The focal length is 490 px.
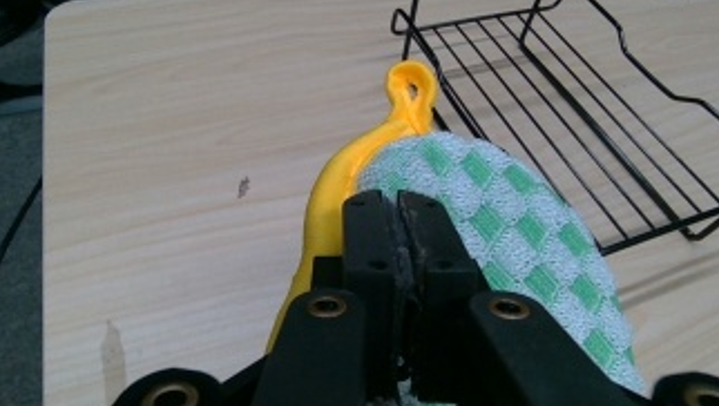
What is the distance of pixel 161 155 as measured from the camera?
298 millimetres

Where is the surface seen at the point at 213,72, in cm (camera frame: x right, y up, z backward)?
(-10.5, 9.4, -34.6)

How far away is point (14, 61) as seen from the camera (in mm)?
1255

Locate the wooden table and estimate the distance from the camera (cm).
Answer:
(177, 141), 30.6 cm

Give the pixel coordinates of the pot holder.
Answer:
[499,226]

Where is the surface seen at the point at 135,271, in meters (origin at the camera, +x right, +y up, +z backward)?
(-0.118, -0.036, -0.252)

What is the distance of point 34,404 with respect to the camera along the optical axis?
2.515 ft

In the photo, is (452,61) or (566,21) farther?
(566,21)

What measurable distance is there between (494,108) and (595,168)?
3.10 inches

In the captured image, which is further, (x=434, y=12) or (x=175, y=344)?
(x=434, y=12)

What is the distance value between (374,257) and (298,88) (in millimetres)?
280

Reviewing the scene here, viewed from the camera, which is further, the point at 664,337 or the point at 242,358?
the point at 664,337

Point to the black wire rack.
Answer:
(590, 108)

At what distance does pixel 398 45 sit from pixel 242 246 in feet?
0.689

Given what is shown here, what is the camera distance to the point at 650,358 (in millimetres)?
251

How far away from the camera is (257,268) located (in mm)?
259

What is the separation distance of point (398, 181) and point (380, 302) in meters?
0.054

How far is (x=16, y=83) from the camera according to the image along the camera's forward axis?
3.867 ft

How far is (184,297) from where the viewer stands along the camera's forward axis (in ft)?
0.808

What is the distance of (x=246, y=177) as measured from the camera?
294 mm
